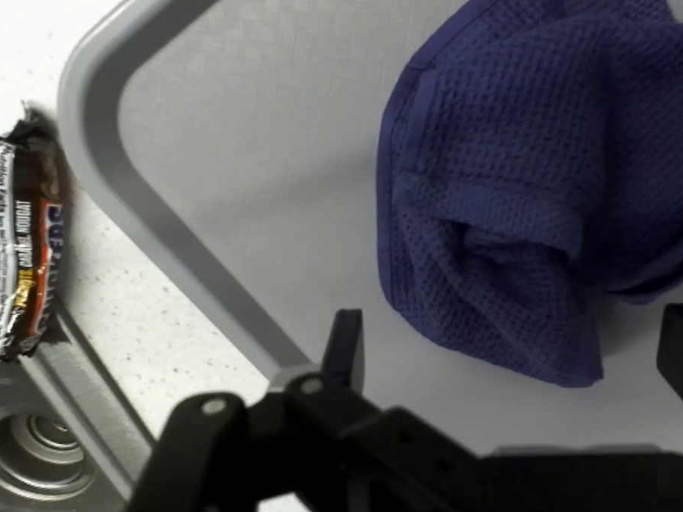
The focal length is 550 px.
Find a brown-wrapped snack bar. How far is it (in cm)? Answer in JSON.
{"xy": [20, 207], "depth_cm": 25.8}
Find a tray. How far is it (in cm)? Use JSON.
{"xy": [222, 93], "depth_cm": 26.1}
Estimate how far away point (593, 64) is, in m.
0.222
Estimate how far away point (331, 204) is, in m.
0.284
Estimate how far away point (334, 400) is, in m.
0.108
